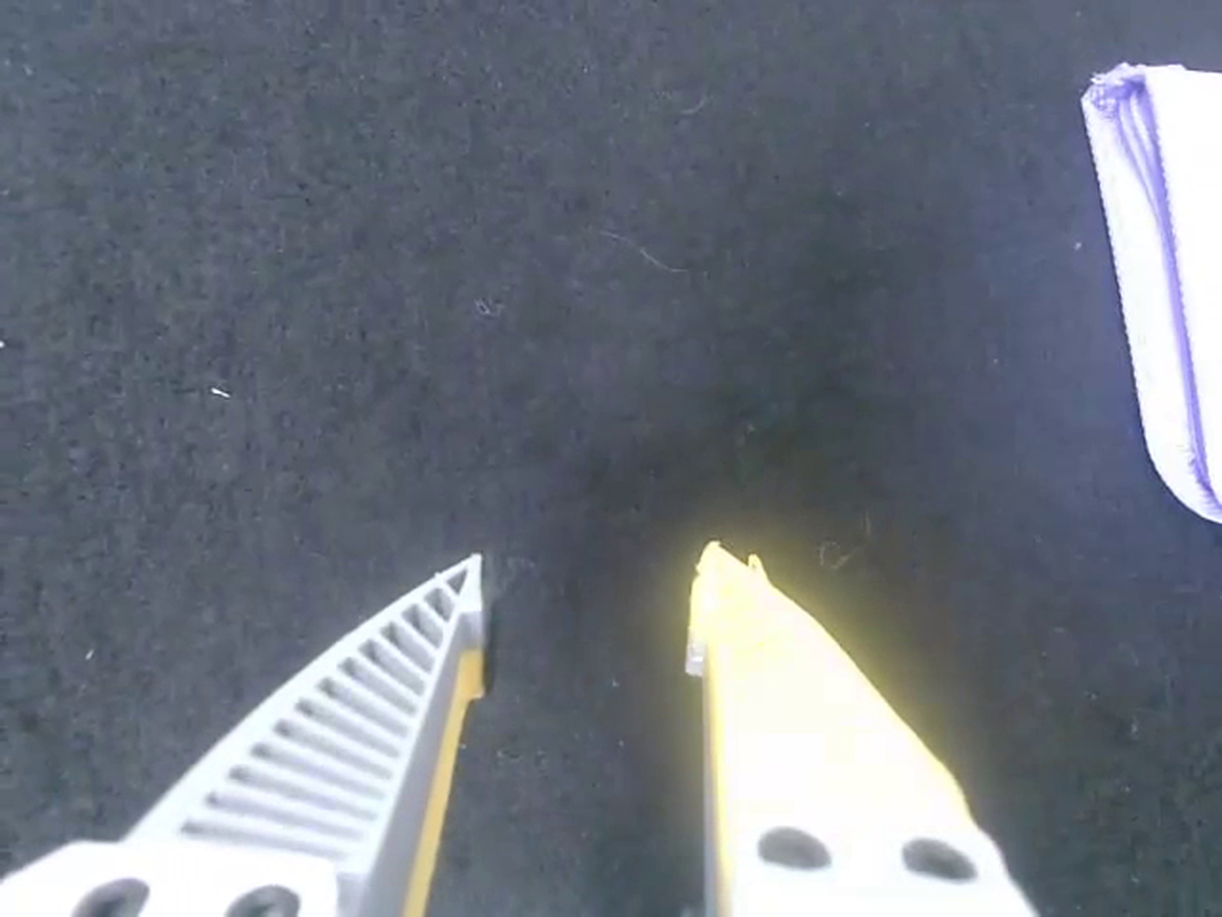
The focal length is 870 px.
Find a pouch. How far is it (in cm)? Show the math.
Position in the image: (1165, 287)
Opposite edges: (1151, 67), (1151, 457)
Size in pixels = 457 - 67 = 390 px
Physical size ≈ 10.2 cm
Distance = focal length · physical size / size in pixels = 870 · 10.2 / 390 = 22.8 cm
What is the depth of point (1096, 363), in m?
0.22
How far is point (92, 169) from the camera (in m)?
0.20
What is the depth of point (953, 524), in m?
0.21
